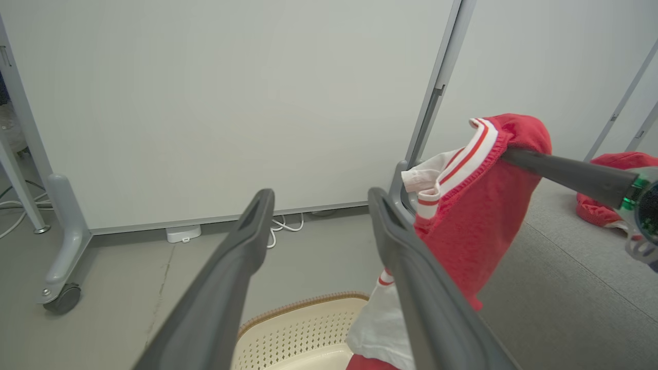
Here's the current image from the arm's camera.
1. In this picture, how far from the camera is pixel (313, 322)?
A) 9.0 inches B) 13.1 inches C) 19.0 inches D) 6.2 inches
C
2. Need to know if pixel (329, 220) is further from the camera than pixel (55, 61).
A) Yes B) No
A
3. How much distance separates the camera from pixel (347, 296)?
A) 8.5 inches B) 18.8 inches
B
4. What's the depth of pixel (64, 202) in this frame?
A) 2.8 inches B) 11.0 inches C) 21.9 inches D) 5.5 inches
C
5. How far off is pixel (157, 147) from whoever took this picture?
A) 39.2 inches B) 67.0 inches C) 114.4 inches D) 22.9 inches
D
